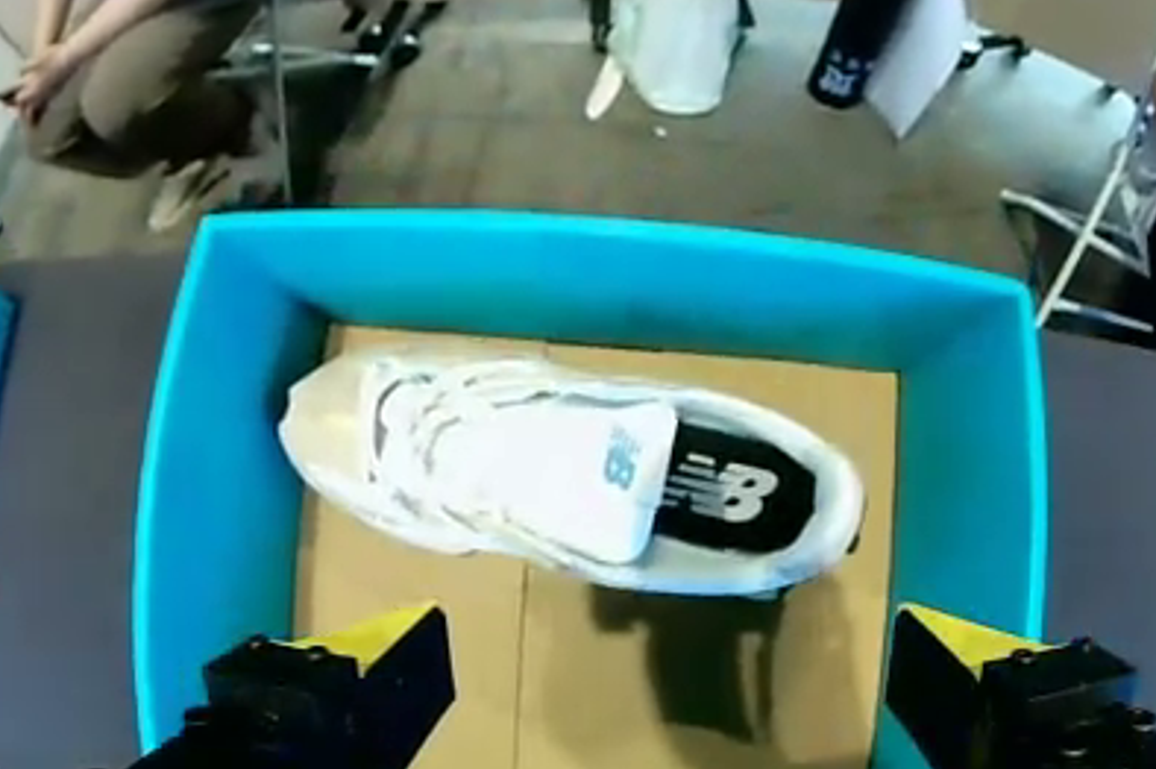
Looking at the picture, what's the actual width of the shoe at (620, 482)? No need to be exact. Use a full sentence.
A grasp on the shoe at (620, 482) requires a jaw opening of about 3 inches.

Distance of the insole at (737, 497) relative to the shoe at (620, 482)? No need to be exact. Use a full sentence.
Measured point to point, the shoe at (620, 482) and the insole at (737, 497) are 3 inches apart.

